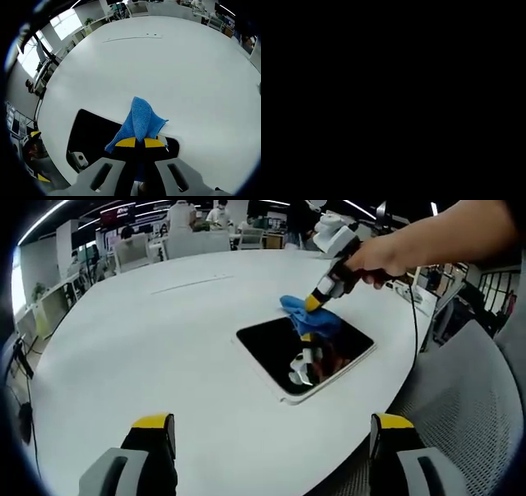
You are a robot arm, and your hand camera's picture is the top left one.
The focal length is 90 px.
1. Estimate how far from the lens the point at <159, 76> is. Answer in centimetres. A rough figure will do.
18 centimetres
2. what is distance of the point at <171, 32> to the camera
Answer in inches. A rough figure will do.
11 inches
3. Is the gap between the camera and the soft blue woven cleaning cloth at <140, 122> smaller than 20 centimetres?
yes
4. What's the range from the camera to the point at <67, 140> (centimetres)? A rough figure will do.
16 centimetres
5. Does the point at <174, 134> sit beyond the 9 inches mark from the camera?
no
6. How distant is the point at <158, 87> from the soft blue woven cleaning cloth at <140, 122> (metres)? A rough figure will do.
0.09 metres
